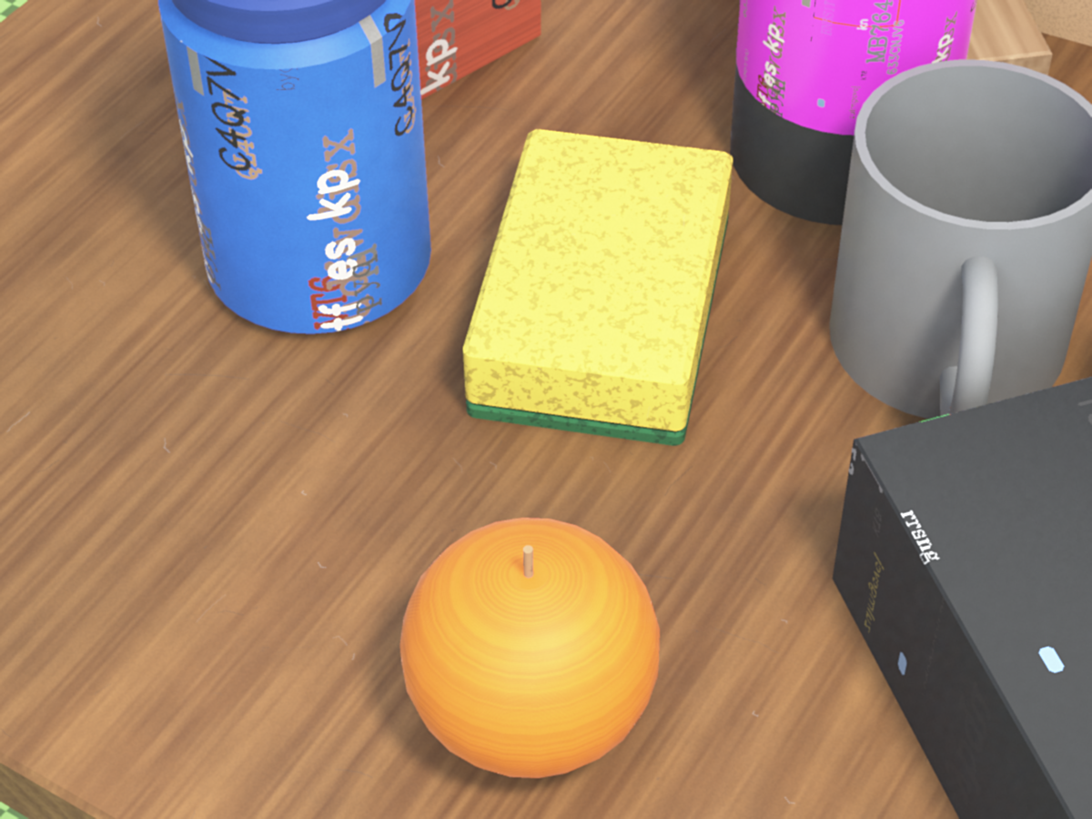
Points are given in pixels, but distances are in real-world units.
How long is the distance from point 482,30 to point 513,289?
5.80 inches

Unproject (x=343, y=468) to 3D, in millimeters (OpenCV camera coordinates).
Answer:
(-62, 18, 640)

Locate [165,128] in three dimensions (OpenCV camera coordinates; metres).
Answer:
(-0.135, -0.100, 0.747)

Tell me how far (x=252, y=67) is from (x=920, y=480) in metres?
0.218

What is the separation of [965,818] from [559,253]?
0.217m

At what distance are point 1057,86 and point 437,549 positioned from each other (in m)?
0.232

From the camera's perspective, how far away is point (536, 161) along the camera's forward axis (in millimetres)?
687

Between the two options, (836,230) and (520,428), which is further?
(836,230)

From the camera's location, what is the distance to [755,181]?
717mm

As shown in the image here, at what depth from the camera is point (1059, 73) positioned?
76.3cm

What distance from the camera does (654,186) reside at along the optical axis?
0.679 m

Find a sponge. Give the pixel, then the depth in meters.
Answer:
(600, 288), 0.648 meters

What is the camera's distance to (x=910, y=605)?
552 millimetres

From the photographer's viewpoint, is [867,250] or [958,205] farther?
[958,205]

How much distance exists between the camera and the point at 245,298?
0.667 meters

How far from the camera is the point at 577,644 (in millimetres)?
525

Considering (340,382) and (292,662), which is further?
(340,382)

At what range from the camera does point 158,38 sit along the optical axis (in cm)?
78.1
